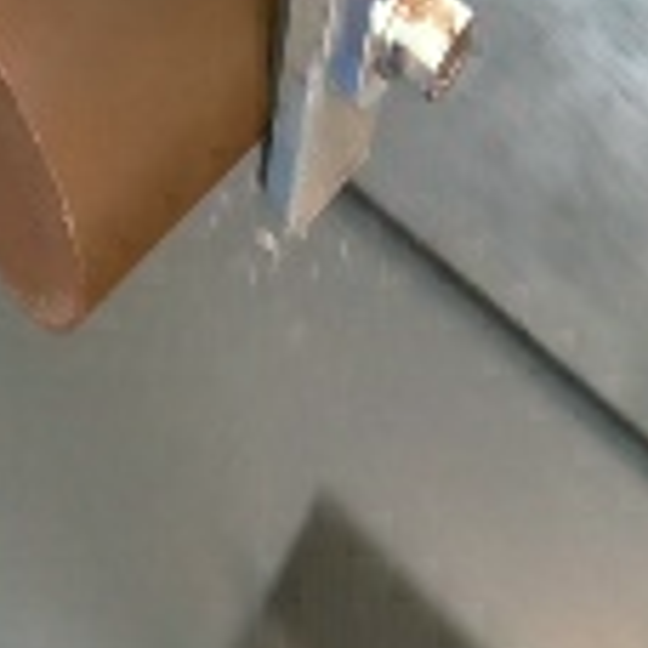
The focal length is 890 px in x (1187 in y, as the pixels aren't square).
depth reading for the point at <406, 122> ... 41.0 centimeters.
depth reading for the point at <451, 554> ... 36.5 centimeters.
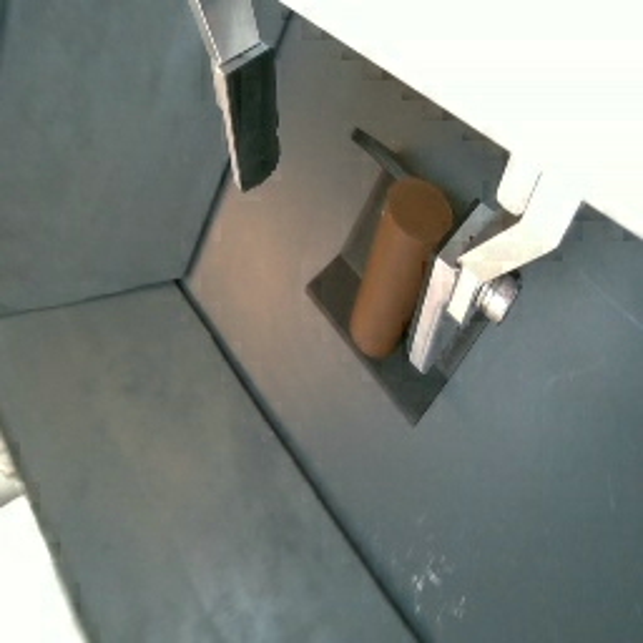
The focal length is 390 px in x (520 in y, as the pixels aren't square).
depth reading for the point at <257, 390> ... 41.0 centimeters.
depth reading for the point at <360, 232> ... 32.9 centimeters.
